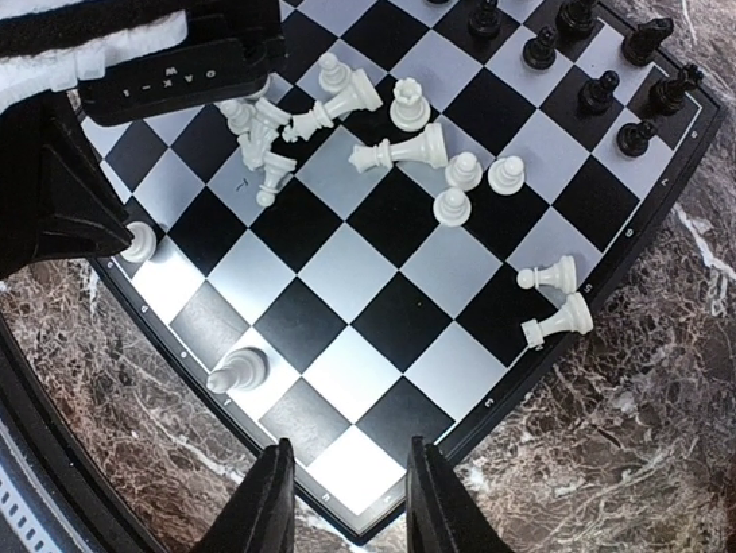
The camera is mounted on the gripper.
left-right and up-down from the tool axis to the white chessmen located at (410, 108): 25 mm to the right / 52 mm up.
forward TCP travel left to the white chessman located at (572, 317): 74 mm.
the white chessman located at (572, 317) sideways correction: 88 mm to the right.
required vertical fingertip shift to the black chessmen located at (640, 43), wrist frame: 91 mm up.
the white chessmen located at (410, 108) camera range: 190 mm.
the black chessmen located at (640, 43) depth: 174 mm.
